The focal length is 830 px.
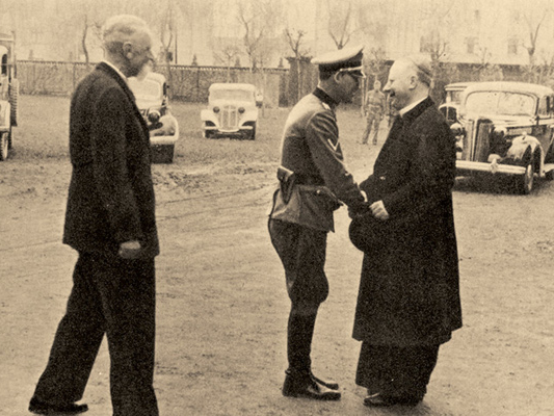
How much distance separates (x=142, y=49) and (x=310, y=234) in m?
1.32

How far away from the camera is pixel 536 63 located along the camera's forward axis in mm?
56727

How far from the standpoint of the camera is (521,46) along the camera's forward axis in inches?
2365

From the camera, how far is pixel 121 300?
350cm

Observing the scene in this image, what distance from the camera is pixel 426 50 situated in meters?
51.1

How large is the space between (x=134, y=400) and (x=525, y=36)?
59481mm

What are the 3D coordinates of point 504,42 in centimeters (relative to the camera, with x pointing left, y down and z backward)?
(-1610, -1173, -5862)

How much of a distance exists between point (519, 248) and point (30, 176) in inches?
325

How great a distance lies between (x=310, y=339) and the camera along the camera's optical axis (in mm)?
4337

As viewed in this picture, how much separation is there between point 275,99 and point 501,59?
2400 centimetres

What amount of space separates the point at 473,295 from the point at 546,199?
7998mm

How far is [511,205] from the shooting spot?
13185mm

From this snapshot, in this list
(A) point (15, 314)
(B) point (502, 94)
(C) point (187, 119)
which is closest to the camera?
(A) point (15, 314)

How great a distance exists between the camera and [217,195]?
1289 cm

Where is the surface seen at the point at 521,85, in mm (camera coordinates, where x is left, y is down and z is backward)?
(-4646, -2323, -15769)

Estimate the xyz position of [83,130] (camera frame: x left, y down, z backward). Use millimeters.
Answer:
(812, -325, -3470)

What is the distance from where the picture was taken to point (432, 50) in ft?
151

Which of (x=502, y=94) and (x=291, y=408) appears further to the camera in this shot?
(x=502, y=94)

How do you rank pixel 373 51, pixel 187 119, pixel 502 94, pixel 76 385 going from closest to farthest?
pixel 76 385 → pixel 502 94 → pixel 187 119 → pixel 373 51

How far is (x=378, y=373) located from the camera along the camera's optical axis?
4.26m

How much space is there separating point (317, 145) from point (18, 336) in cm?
240

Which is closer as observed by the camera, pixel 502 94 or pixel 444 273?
pixel 444 273

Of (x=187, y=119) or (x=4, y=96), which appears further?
(x=187, y=119)
